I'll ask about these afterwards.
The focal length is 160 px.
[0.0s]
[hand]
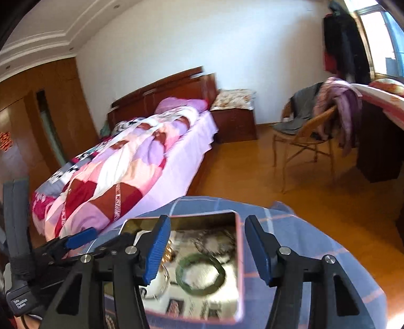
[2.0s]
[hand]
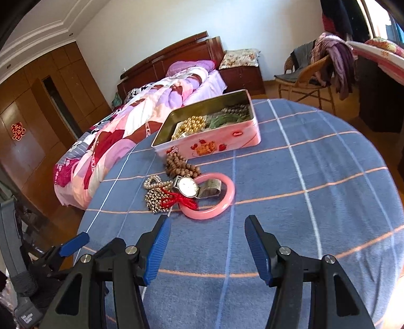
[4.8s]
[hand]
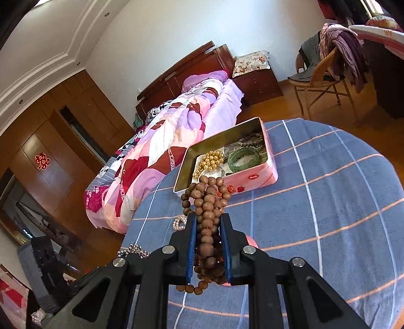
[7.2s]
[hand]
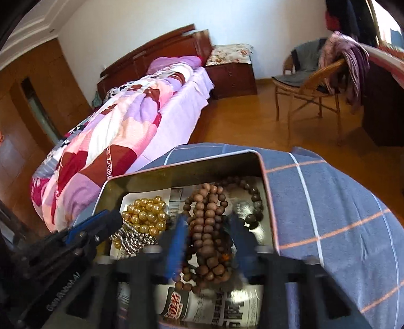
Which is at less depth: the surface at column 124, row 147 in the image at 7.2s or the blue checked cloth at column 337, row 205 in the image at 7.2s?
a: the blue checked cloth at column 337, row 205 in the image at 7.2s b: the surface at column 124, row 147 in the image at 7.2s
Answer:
a
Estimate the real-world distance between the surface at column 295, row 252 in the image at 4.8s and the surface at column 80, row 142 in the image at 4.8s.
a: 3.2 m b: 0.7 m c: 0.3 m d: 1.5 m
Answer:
a
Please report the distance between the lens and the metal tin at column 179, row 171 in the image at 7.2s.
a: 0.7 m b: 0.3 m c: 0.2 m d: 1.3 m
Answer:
c
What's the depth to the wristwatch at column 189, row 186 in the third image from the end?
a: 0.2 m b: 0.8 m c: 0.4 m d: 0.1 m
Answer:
a
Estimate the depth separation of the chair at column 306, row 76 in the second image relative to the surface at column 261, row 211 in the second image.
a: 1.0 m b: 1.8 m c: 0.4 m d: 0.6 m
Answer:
d
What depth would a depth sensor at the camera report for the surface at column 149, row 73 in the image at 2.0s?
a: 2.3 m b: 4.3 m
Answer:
a
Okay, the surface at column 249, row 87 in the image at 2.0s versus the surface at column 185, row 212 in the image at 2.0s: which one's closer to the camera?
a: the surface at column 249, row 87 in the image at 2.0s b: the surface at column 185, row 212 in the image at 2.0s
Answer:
b
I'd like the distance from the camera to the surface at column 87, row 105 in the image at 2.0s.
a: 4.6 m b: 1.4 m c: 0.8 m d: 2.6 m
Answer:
d
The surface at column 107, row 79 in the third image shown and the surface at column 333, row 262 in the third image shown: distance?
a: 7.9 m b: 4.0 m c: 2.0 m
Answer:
b
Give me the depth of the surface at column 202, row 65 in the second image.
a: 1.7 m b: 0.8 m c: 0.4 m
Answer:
a
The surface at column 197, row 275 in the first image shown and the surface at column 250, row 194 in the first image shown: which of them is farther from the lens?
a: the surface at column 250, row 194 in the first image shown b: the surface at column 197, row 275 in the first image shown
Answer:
a
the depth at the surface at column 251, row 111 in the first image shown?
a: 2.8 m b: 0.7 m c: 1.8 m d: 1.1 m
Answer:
c
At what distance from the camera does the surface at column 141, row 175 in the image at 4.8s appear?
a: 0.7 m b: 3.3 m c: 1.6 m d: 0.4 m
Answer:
a
